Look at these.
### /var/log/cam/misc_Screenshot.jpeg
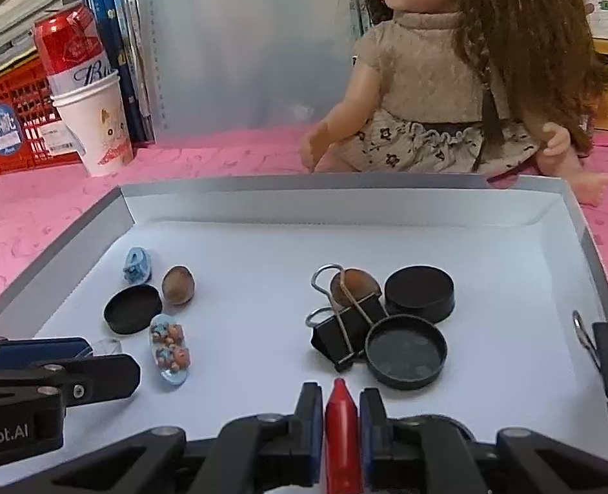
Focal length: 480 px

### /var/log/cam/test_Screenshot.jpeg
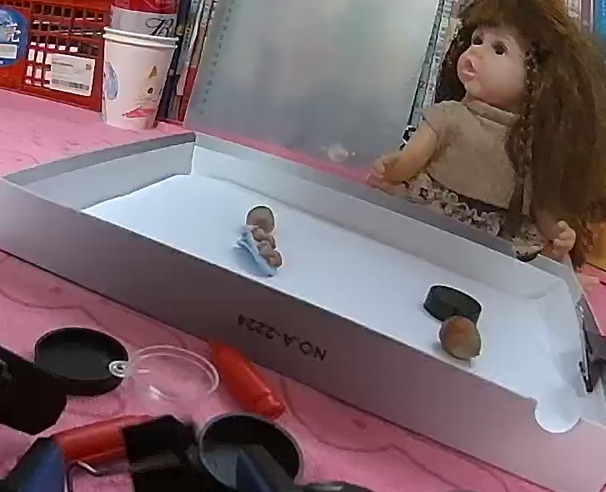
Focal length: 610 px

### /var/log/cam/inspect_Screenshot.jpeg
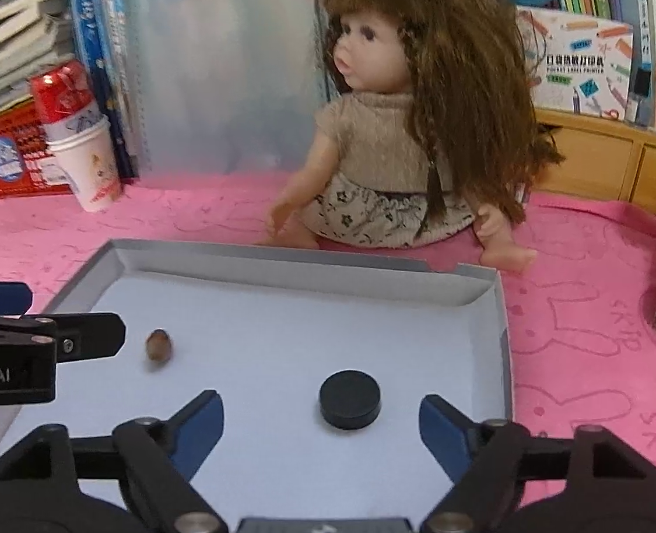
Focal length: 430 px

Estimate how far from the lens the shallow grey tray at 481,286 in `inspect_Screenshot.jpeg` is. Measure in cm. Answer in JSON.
{"value_cm": 27.0}
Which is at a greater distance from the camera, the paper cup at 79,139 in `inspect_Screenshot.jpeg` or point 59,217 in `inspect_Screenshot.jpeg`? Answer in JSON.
{"value": "point 59,217 in `inspect_Screenshot.jpeg`"}
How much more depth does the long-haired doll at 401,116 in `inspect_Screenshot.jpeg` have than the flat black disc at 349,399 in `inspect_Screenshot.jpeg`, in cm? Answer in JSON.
{"value_cm": 8.5}
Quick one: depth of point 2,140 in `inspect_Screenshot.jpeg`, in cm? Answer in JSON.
{"value_cm": 49.4}
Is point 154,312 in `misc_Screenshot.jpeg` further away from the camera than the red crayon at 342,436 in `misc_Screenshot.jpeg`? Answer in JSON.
{"value": true}
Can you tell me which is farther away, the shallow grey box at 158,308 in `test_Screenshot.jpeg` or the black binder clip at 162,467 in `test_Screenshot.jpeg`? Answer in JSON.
{"value": "shallow grey box"}
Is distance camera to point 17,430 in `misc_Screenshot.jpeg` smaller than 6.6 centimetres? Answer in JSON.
{"value": false}
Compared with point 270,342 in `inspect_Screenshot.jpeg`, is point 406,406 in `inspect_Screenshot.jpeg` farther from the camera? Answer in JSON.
{"value": false}
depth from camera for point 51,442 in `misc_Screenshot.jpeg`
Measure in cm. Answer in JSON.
{"value_cm": 12.5}
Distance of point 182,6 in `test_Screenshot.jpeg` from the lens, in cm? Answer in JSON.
{"value_cm": 62.4}
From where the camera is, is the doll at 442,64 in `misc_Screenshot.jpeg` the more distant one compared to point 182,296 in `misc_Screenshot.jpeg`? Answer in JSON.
{"value": true}
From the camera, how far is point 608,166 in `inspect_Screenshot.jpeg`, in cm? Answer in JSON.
{"value_cm": 35.2}
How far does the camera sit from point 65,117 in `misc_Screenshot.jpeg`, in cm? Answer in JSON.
{"value_cm": 43.8}
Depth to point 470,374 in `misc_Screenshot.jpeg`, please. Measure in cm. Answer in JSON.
{"value_cm": 18.2}
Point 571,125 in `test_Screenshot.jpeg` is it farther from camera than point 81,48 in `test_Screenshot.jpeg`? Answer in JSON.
{"value": false}
